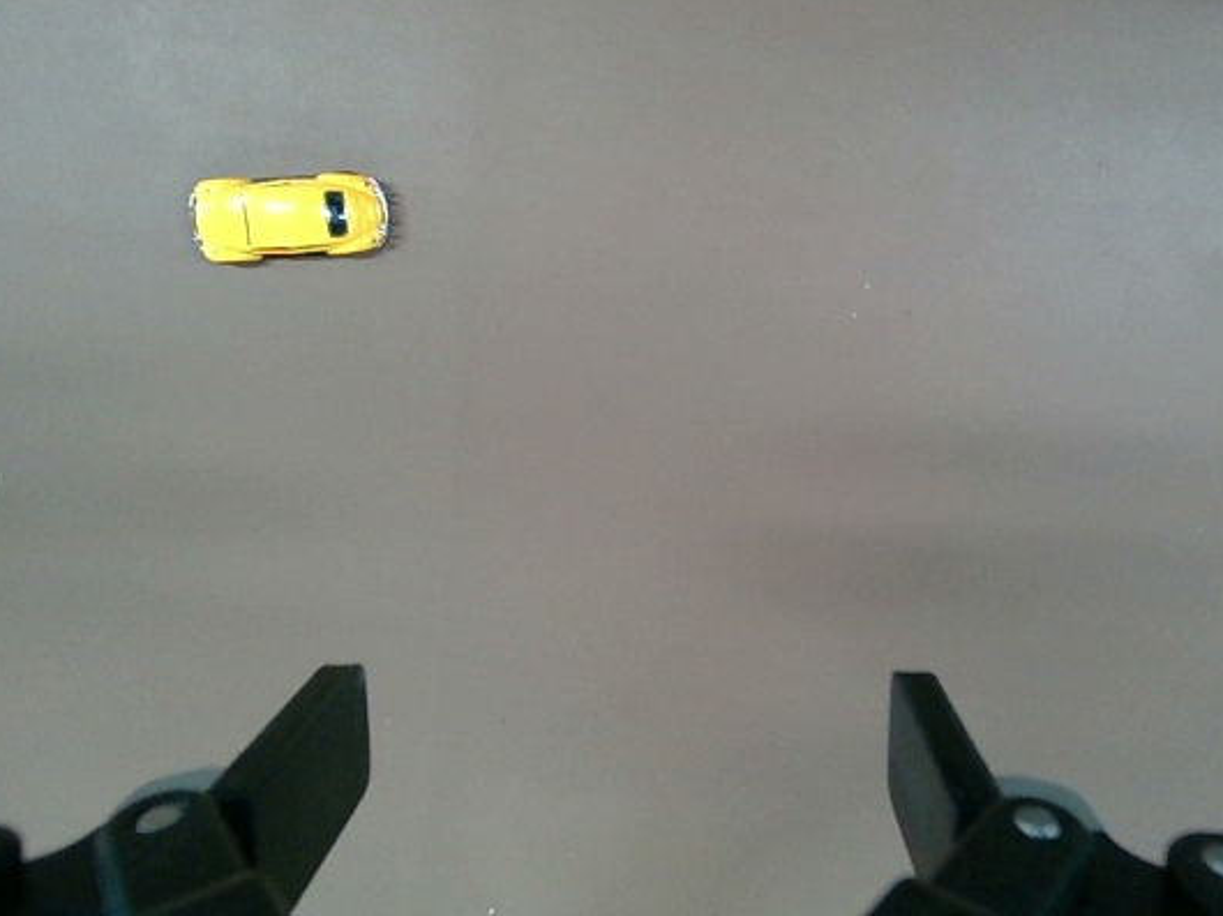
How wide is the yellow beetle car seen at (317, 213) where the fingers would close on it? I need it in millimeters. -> Maybe 42 millimeters.
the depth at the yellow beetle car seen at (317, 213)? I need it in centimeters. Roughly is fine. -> It's 49 centimeters away.
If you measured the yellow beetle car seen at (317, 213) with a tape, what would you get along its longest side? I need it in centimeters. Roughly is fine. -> It comes to about 11 centimeters.
